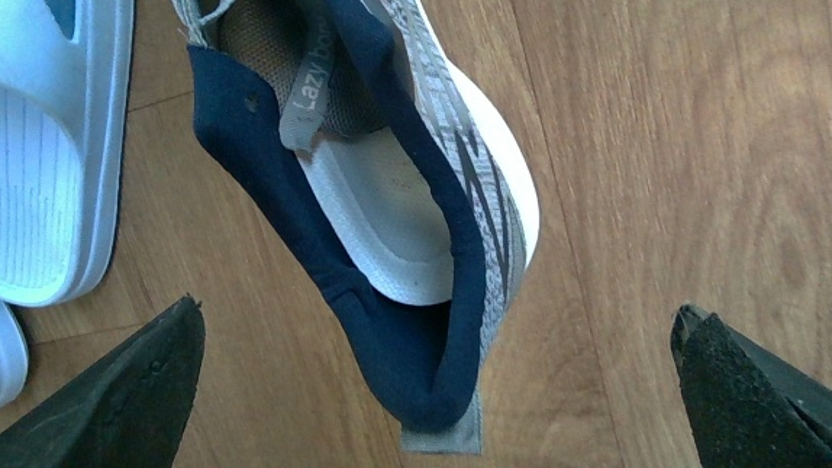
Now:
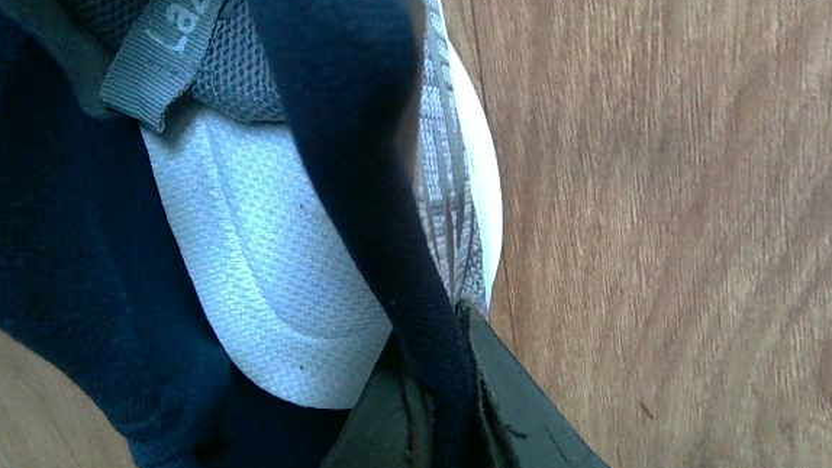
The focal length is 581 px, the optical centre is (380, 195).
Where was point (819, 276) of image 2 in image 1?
[767, 200]
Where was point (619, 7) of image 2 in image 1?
[618, 58]
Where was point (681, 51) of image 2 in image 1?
[658, 77]
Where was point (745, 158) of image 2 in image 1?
[707, 134]
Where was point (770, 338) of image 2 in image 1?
[750, 251]
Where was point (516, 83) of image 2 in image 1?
[562, 112]
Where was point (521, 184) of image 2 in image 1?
[573, 179]
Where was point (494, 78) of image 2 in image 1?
[547, 111]
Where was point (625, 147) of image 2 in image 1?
[635, 140]
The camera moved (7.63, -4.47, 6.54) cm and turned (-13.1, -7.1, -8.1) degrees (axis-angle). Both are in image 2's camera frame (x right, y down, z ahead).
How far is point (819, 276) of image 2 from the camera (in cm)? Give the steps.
In image 1: (767, 200)
Lens distortion: small
Without the rotation = (767, 200) rotated by (13.1, 7.1, 8.1) degrees = (892, 126)
Disparity in y = 126 − 276 = -150 px
Pixels from centre = 126 − 195 = -69 px
Depth = (focal length × move down − pixels from centre × move ahead) / disparity = (581 × (-4.47) − (-69) × 6.54) / (-150) = (-2597.07 − (-451.26)) / (-150) = -2145.81 / (-150) = 14.3 cm
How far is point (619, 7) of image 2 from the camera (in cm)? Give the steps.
In image 1: (618, 58)
Lens distortion: small
Without the rotation = (618, 58) rotated by (13.1, 7.1, 8.1) degrees = (762, -60)
Disparity in x = 762 − 619 = 143 px
Pixels from centre = 762 − 380 = 382 px
Depth = (focal length × move right − pixels from centre × move ahead) / disparity = (581 × 7.63 − 382 × 6.54) / 143 = (4433.03 − 2498.28) / 143 = 1934.75 / 143 = 13.5 cm
